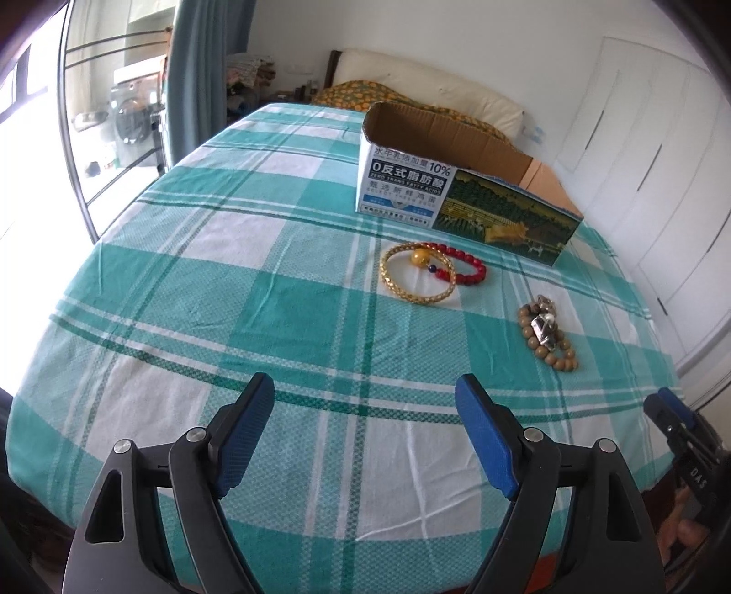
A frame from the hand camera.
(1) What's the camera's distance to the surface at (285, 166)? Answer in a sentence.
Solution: From the viewpoint of this photo, the surface at (285, 166) is 33.8 cm away.
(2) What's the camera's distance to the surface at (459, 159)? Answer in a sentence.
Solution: From the viewpoint of this photo, the surface at (459, 159) is 40.8 cm away.
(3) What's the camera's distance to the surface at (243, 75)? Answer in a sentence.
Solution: From the viewpoint of this photo, the surface at (243, 75) is 146.4 cm away.
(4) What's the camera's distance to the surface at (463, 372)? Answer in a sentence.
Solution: From the viewpoint of this photo, the surface at (463, 372) is 19.0 cm away.
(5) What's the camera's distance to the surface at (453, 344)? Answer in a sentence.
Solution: From the viewpoint of this photo, the surface at (453, 344) is 20.6 cm away.
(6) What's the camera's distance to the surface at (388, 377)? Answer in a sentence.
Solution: From the viewpoint of this photo, the surface at (388, 377) is 17.7 cm away.
